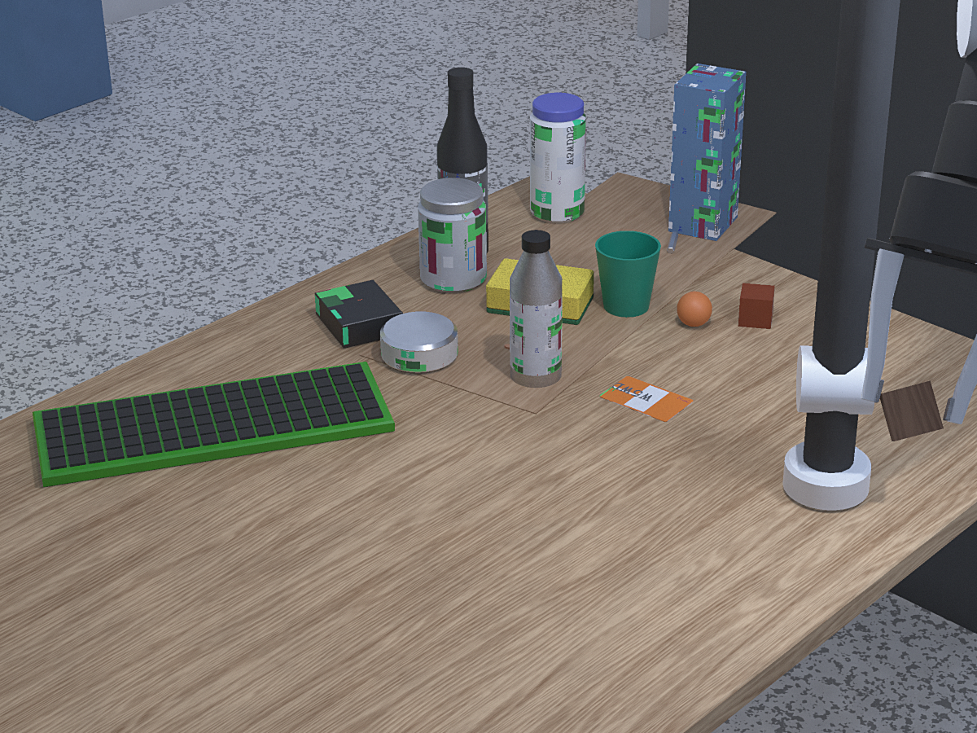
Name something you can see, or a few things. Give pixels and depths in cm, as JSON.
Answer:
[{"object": "box", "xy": [355, 312], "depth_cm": 213.4}, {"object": "cube", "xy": [756, 305], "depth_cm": 214.1}]

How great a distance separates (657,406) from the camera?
201.1cm

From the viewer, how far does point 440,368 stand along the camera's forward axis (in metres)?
2.075

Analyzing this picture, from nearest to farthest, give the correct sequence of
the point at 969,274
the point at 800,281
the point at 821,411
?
the point at 821,411
the point at 800,281
the point at 969,274

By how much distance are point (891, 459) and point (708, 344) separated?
11.28 inches

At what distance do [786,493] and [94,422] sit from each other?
709mm

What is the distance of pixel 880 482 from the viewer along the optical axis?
6.180 ft

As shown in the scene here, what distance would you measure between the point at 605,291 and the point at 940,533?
523 mm

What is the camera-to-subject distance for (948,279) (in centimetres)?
253.1

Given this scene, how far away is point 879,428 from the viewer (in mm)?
1969

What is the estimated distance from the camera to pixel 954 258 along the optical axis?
1288 mm

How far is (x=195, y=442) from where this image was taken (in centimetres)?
193.0

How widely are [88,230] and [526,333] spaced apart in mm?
2080

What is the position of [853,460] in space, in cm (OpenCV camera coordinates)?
(35.4, 9.1, 184.8)

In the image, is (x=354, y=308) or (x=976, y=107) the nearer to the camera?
(x=976, y=107)

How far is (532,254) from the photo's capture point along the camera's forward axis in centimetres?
198.1

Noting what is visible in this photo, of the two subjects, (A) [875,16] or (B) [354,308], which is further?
(B) [354,308]

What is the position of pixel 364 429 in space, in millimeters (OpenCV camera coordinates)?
(-128, 65, 1962)
